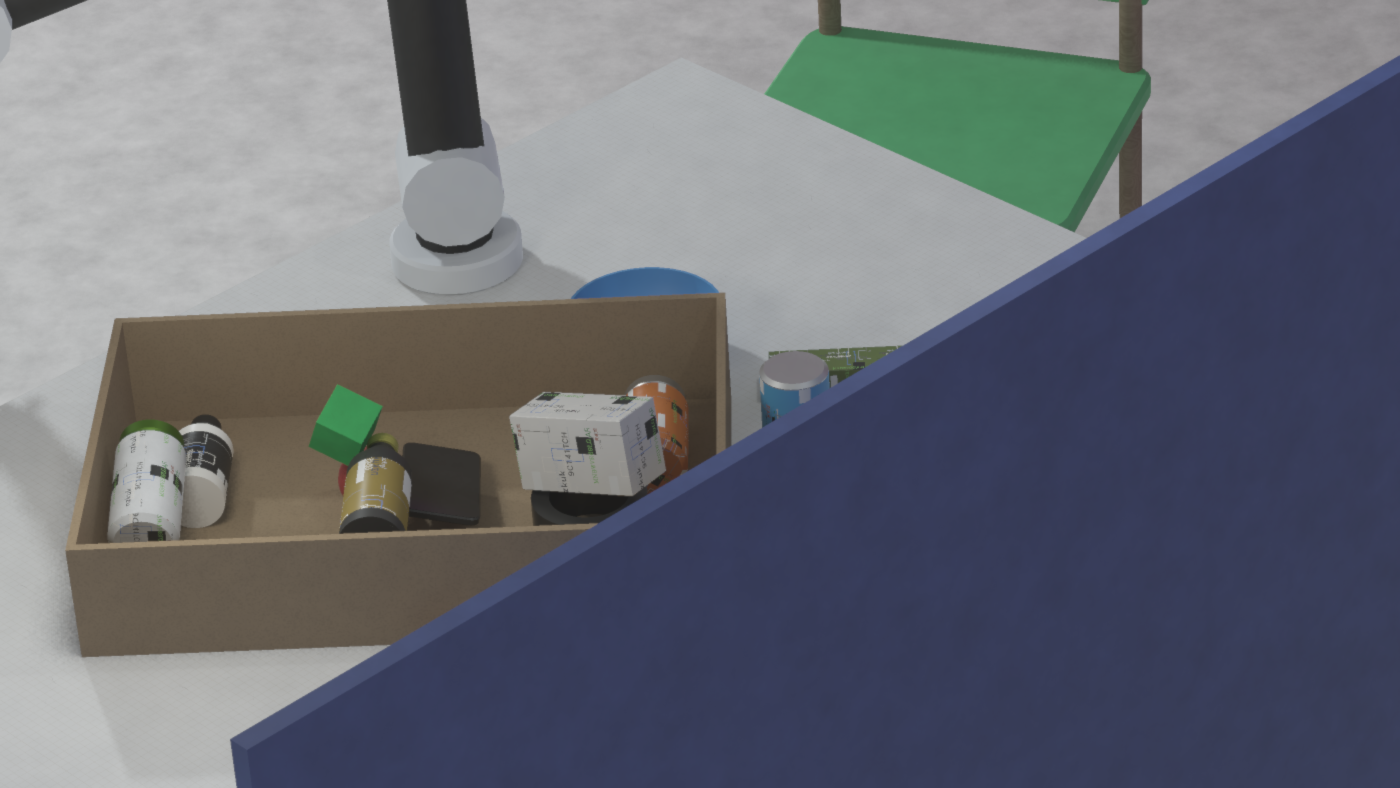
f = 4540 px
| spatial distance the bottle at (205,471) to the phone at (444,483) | 0.23 m |
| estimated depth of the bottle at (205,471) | 4.32 m |
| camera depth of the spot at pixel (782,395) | 4.29 m |
